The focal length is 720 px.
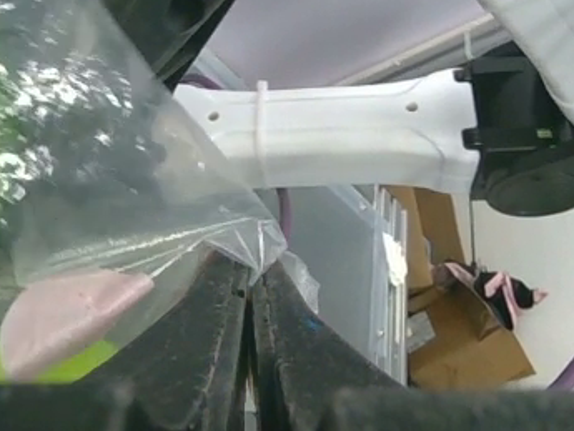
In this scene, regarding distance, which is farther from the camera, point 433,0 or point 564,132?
point 433,0

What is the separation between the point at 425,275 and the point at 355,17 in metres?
1.834

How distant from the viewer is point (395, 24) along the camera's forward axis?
0.732 m

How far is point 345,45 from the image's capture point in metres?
0.766

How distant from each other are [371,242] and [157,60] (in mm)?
804

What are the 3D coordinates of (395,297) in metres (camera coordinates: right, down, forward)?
(0.142, 0.106, 0.961)

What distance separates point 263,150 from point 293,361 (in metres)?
0.353

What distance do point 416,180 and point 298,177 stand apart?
0.237 feet

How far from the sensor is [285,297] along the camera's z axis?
11.2 cm

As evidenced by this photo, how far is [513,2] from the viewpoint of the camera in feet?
1.022

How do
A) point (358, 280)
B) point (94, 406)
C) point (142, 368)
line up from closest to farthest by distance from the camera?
point (94, 406)
point (142, 368)
point (358, 280)

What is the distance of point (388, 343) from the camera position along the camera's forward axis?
2.998 feet

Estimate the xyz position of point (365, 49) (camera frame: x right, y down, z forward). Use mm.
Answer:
(84, -179, 767)

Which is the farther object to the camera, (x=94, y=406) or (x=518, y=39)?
(x=518, y=39)

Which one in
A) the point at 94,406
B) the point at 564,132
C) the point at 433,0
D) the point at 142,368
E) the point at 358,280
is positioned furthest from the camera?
the point at 358,280

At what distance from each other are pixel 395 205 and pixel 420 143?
62.2 cm

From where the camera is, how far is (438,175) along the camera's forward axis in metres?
0.435

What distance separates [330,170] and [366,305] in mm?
477

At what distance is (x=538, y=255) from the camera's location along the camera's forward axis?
2422 mm

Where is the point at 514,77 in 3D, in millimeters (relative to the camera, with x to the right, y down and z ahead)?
(135, -82, 427)

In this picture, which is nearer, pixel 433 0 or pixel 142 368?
pixel 142 368

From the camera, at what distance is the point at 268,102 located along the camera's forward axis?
44.5cm

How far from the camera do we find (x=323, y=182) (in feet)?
1.485
